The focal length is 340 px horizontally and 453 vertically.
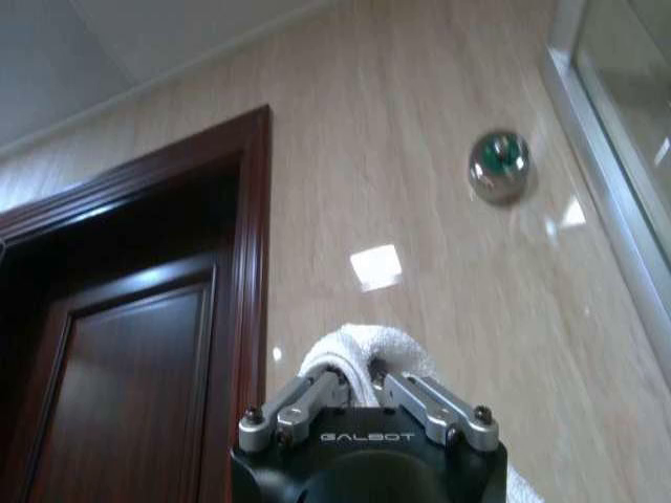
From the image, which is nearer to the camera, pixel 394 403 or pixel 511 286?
pixel 394 403

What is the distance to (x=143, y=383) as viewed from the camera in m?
0.709

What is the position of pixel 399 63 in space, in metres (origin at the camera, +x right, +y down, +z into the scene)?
(0.123, -0.293, 0.688)

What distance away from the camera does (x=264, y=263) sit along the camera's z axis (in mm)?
606

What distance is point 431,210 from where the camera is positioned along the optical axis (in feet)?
1.808

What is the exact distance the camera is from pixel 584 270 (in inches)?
17.65

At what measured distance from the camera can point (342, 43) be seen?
75.8cm

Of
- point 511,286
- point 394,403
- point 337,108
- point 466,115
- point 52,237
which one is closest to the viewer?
point 394,403

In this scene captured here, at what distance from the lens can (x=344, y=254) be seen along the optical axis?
22.51 inches

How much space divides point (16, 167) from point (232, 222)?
0.793m

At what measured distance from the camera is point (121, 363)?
0.746 meters

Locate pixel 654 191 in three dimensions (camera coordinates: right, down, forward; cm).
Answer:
(39.7, -6.1, 42.7)

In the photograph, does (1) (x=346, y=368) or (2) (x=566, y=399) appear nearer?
(1) (x=346, y=368)

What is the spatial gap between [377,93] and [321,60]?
0.549 feet

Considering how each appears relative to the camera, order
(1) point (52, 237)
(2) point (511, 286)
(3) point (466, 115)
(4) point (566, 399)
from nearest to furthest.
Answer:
(4) point (566, 399) → (2) point (511, 286) → (3) point (466, 115) → (1) point (52, 237)

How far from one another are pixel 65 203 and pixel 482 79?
967 mm

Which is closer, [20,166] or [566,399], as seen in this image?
[566,399]

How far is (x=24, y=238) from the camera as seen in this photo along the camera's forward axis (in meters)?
0.836

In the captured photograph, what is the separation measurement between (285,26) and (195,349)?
606mm

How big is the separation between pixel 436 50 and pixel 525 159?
271 millimetres

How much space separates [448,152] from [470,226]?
0.117 meters

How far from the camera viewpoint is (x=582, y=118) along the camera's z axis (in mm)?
491

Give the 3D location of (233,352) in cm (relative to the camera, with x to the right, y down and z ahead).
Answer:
(-17.3, 11.8, 55.6)
